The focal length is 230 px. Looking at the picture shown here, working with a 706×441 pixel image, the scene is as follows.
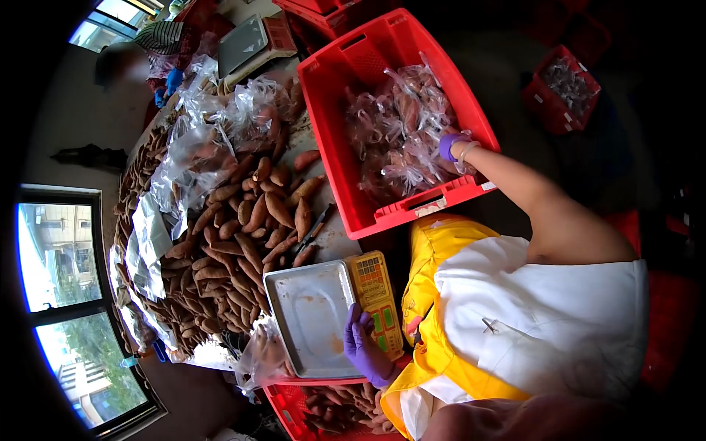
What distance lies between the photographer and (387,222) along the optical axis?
0.544 metres

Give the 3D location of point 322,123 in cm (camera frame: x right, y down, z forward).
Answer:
(-13.3, -30.2, 64.5)

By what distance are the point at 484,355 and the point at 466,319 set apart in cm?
4.7

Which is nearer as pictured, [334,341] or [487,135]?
[487,135]

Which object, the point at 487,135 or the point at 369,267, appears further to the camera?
the point at 369,267

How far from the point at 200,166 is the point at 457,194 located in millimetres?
682

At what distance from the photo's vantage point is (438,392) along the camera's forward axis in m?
0.178

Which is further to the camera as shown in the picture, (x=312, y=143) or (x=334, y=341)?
(x=312, y=143)

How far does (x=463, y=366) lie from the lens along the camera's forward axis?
159 millimetres

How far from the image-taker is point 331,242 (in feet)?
2.119

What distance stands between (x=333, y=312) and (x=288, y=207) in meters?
0.319

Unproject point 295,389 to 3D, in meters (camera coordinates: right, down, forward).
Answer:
(-0.296, 0.721, 0.730)

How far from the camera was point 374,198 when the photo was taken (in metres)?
0.733

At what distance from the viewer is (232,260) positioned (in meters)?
0.628

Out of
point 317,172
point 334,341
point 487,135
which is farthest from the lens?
point 317,172

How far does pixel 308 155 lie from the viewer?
62.2 centimetres

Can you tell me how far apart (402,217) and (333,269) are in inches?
8.26

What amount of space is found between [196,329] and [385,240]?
1.070m

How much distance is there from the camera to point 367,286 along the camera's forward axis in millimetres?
565

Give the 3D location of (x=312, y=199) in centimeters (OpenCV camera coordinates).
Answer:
(-15.5, -6.2, 64.8)

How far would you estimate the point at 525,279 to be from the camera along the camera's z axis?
15.1cm

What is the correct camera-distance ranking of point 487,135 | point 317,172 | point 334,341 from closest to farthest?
point 487,135, point 334,341, point 317,172

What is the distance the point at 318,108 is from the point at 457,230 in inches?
21.93
